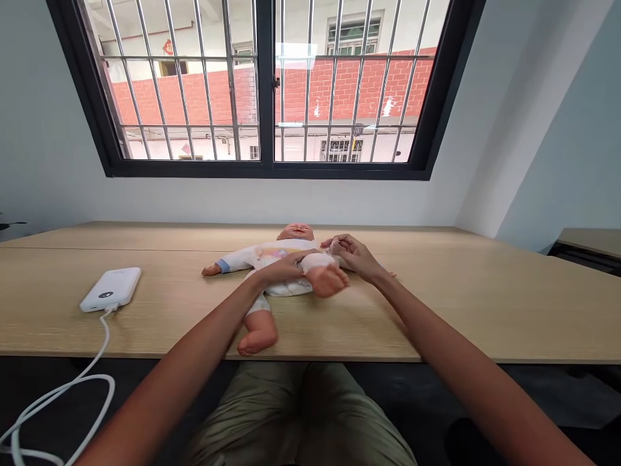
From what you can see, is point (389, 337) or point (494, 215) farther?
point (494, 215)

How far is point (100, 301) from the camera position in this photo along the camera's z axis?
0.348 metres

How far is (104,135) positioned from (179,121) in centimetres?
436.4

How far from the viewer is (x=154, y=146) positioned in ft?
17.429

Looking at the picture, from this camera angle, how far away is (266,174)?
3.036ft

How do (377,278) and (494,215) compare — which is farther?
(494,215)

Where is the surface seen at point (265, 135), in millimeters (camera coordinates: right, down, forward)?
(-187, -532, 849)

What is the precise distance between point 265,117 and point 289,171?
281 millimetres

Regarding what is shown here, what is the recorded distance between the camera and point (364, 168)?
101.1 cm

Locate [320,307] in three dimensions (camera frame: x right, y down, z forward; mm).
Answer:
(18, 187, 408)

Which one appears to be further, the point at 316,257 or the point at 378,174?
the point at 378,174

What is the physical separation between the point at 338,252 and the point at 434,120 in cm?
92.9

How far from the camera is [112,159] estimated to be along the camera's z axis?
828mm

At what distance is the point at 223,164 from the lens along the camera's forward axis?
0.891 m

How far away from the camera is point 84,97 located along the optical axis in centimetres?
69.6

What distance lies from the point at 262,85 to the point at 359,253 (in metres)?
0.898

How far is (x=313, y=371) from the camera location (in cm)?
43.9

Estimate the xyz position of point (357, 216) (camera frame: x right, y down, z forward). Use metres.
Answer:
(0.336, -0.158, 1.575)

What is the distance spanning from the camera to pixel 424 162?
979mm

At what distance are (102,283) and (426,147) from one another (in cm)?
124.3

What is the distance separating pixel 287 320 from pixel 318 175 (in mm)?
842
